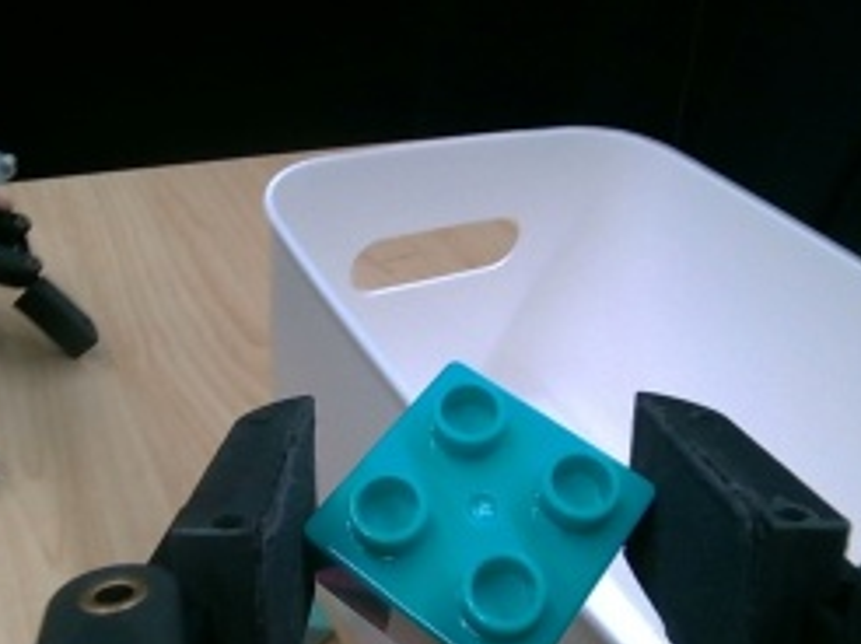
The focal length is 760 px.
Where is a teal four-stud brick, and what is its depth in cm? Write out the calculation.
Location: (477, 526)
Edges: (382, 438), (578, 608)
Size in pixels = √((578 − 382)² + (608 − 438)²) = 259 px
Physical size ≈ 3.1 cm
Distance from the camera = focal length × physical size / size in pixels = 760 × 3.1 / 259 = 9.1 cm
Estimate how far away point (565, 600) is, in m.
0.086
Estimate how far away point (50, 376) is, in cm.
37.6
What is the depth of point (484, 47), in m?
1.420
